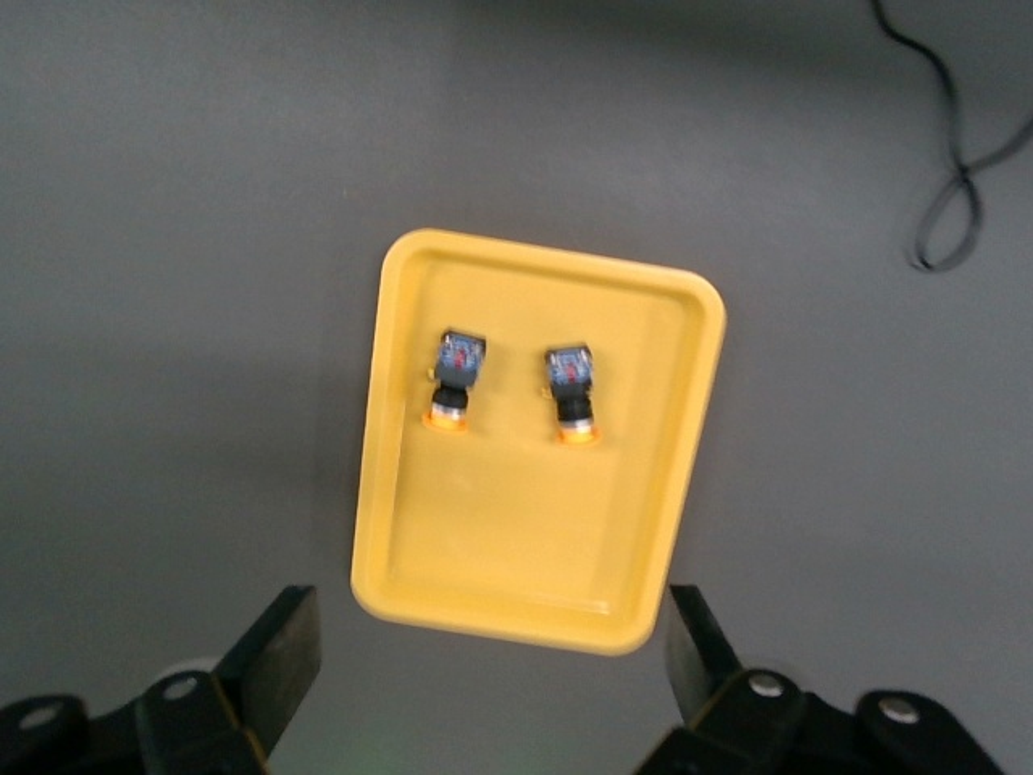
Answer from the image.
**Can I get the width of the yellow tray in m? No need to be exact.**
Around 0.27 m.

